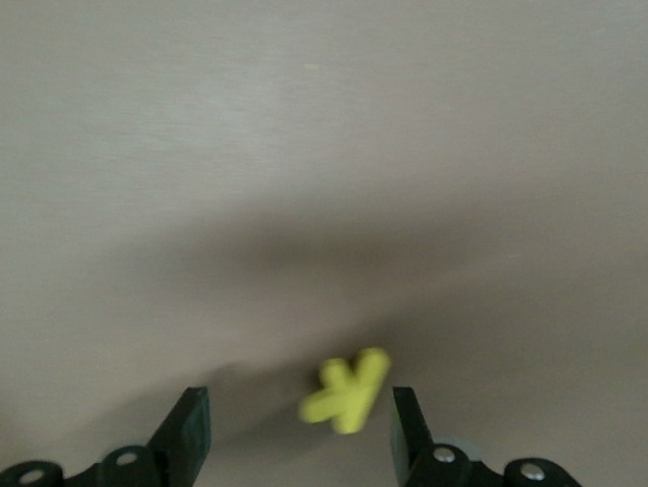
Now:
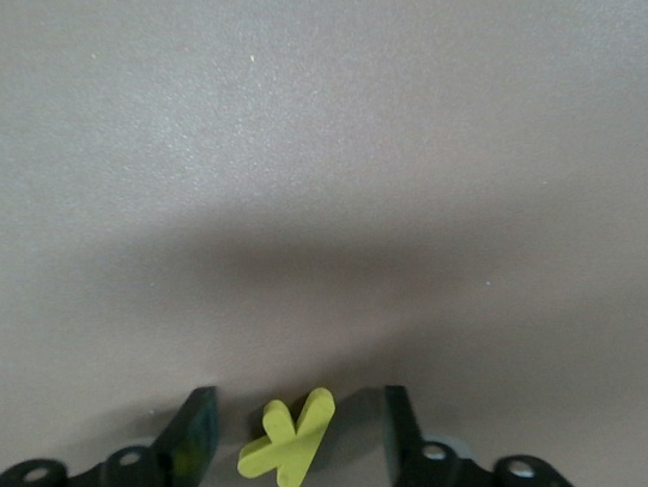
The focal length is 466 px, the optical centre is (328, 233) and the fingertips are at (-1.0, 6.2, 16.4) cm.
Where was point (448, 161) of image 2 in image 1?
[480, 151]
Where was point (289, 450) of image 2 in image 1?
[348, 399]
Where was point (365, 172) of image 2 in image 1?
[410, 162]
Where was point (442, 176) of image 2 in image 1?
[475, 164]
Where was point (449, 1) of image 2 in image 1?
[480, 12]
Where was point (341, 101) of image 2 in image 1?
[389, 102]
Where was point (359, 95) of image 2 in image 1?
[405, 96]
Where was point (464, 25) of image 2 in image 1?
[492, 33]
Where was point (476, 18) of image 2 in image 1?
[503, 26]
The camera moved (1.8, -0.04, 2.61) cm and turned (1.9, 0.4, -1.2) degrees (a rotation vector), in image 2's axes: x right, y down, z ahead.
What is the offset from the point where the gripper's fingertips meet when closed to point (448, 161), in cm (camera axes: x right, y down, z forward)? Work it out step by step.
In image 1: (480, 151)
Lens distortion: small
Without the rotation = (480, 151) rotated by (-1.9, -0.4, 1.2) degrees = (477, 170)
Parallax in x = 477 - 448 = 29 px
Pixels from centre = 477 - 328 = 149 px
Depth = (focal length × move right - pixels from centre × move ahead) / parallax = (466 × 1.8 - 149 × 2.61) / 29 = (838.8 - 388.89) / 29 = 449.91 / 29 = 15.5 cm
Right of the camera = (x - centre x) × depth / focal length = (448 - 328) × 15.5 / 466 = 4.0 cm
Down from the camera = (y - centre y) × depth / focal length = (161 - 233) × 15.5 / 466 = -2.4 cm
From the fingertips = (right, down, depth) - fingertips = (4.0, -2.4, 15.5) - (-1.0, 6.2, 16.4) = (5.0, -8.6, -0.9) cm
Would closing now pinch that exact spot? no
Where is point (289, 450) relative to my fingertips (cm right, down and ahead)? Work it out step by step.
In image 1: (348, 399)
Lens distortion: small
Without the rotation = (348, 399) rotated by (-1.9, -0.4, 1.2) degrees = (341, 417)
Parallax in x = 341 - 289 = 52 px
Pixels from centre = 341 - 328 = 13 px
Depth = (focal length × move right - pixels from centre × move ahead) / parallax = (466 × 1.8 - 13 × 2.61) / 52 = (838.8 - 33.93) / 52 = 804.87 / 52 = 15.5 cm
Right of the camera = (x - centre x) × depth / focal length = (289 - 328) × 15.5 / 466 = -1.3 cm
Down from the camera = (y - centre y) × depth / focal length = (450 - 233) × 15.5 / 466 = 7.2 cm
From the fingertips = (right, down, depth) - fingertips = (-1.3, 7.2, 15.5) - (-1.0, 6.2, 16.4) = (-0.3, 1.0, -0.9) cm
Would closing now pinch that exact spot? yes
